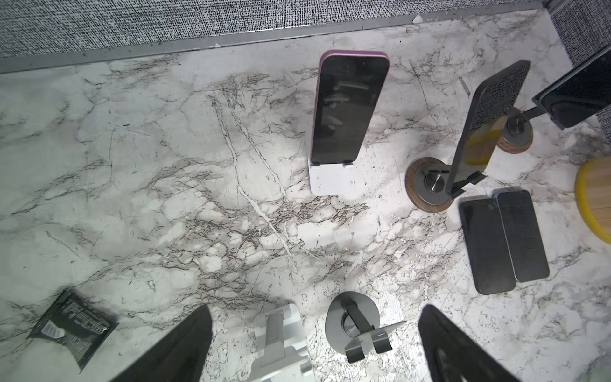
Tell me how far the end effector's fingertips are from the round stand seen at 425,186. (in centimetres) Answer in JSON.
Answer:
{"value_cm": 33.7}
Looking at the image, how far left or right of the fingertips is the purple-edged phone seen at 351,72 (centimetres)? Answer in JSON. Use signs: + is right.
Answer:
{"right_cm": 3.9}
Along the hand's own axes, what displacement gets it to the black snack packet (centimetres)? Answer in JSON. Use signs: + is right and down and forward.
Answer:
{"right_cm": -29.6, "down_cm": 15.9, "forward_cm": 11.0}
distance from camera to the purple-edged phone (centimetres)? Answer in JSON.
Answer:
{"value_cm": 21.1}
